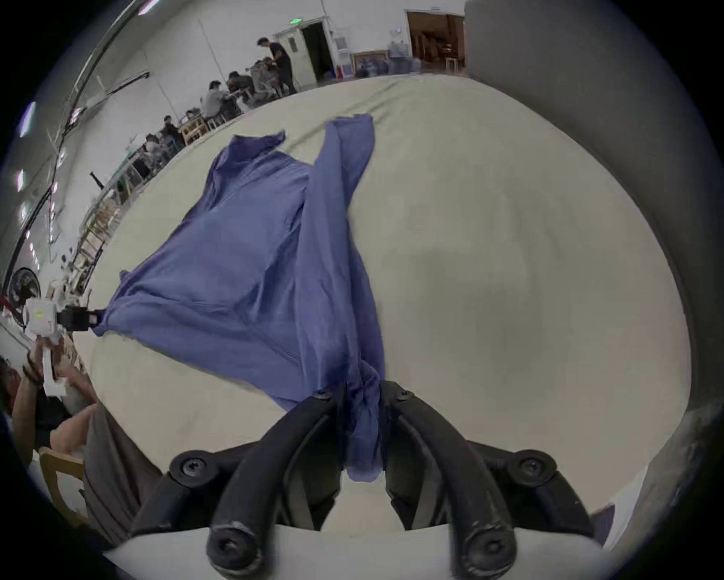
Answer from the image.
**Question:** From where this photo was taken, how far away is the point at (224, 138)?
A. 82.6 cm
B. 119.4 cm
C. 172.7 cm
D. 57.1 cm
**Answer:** D

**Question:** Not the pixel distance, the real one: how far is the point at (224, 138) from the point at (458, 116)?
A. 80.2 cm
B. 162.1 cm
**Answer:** A

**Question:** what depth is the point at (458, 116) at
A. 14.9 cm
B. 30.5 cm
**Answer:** B

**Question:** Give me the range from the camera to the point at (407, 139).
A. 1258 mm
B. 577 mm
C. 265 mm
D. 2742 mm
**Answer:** C

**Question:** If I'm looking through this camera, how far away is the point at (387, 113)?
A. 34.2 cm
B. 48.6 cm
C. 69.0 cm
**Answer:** A

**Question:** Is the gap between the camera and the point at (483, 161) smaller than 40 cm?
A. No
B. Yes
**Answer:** B

